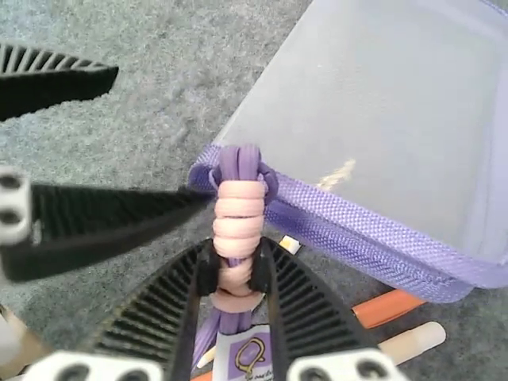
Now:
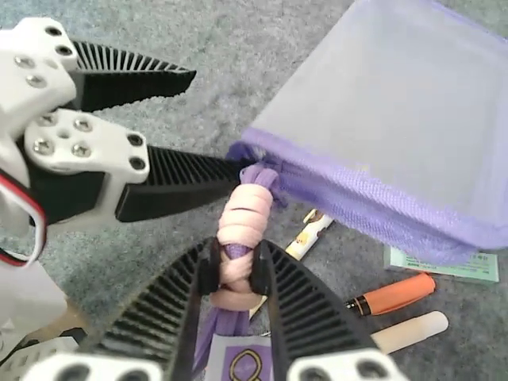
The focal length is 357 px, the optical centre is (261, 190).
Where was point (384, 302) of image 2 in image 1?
[375, 315]
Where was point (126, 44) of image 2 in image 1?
[76, 33]
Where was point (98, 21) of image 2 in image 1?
[44, 6]
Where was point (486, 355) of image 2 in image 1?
[486, 366]
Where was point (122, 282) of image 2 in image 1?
[87, 306]
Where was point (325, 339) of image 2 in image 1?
on the gripper
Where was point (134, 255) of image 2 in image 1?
[98, 276]
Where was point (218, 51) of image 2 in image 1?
[181, 35]
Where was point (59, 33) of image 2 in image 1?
out of view
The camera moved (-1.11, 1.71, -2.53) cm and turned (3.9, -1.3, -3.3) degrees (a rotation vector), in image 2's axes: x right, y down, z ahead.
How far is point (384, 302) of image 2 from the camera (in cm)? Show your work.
Same point in image 1: (375, 315)
Lens distortion: small
With the camera's turn undone = (375, 315) rotated by (-3.9, 1.3, 3.3) degrees = (379, 351)
Parallax in y = 351 - 302 = 49 px
Pixels from centre = 351 - 190 = 161 px
Depth = (focal length × move down - pixels from centre × move ahead) / parallax = (357 × 1.71 - 161 × (-2.53)) / 49 = (610.47 - (-407.33)) / 49 = 1017.8 / 49 = 20.8 cm
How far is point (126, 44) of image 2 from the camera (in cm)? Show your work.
Same point in image 1: (76, 33)
Lens distortion: small
With the camera's turn undone = (76, 33) rotated by (-3.9, 1.3, 3.3) degrees = (99, 53)
Parallax in x = 99 - 126 = -27 px
Pixels from centre = 99 - 261 = -162 px
Depth = (focal length × move right - pixels from centre × move ahead) / parallax = (357 × (-1.11) - (-162) × (-2.53)) / (-27) = (-396.27 - 409.86) / (-27) = -806.13 / (-27) = 29.9 cm
